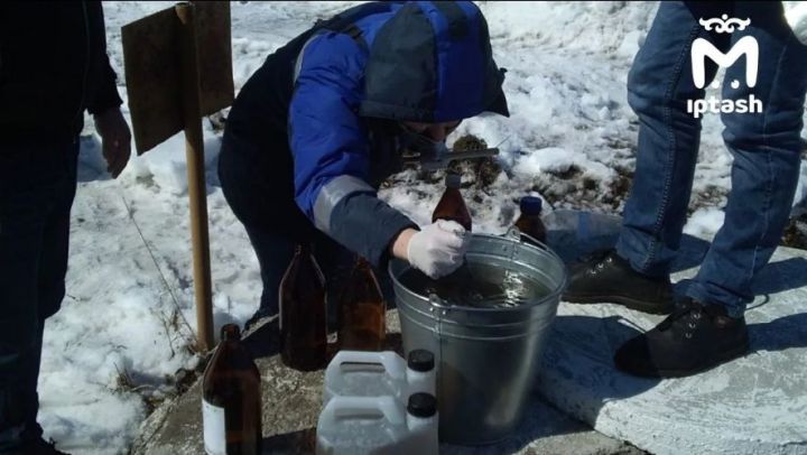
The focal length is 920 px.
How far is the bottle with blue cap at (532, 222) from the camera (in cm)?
334.0
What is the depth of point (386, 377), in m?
2.51
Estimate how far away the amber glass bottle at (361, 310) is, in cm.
303.5
